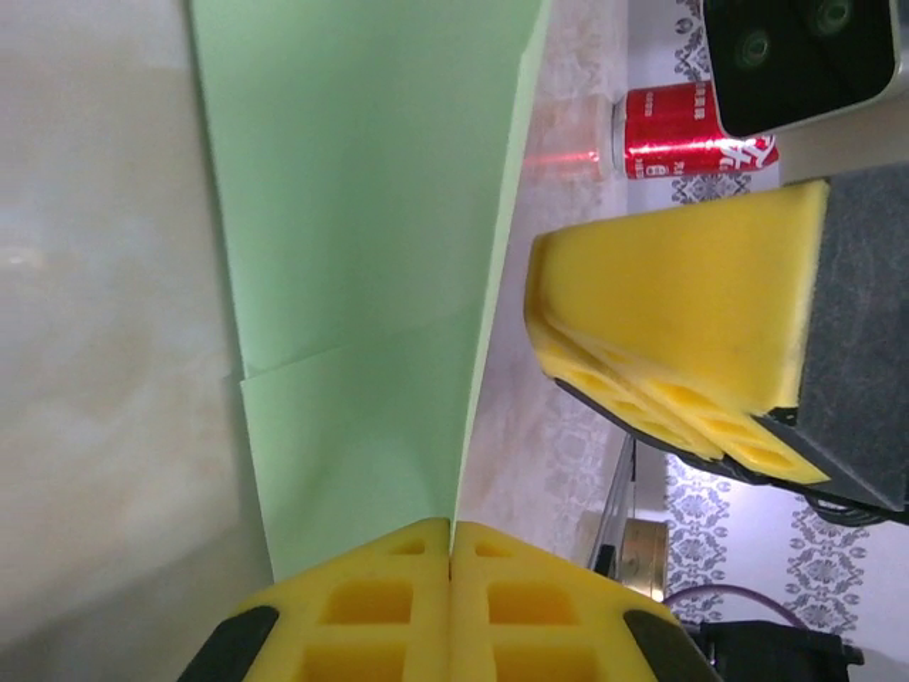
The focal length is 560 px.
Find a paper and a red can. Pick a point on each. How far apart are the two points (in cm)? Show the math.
Paper: at (298, 78), depth ≈ 8.7 cm
Red can: at (668, 134), depth ≈ 39.6 cm
Gap in the image plane ≈ 21.2 cm
Depth gap = 39.6 − 8.7 = 30.9 cm
Straight-line distance = √(gap in the image plane² + depth gap²) = √(21.2² + 30.9²) = 37.5 cm
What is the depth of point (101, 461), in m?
0.07
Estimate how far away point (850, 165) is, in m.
0.13
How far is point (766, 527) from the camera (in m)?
0.62
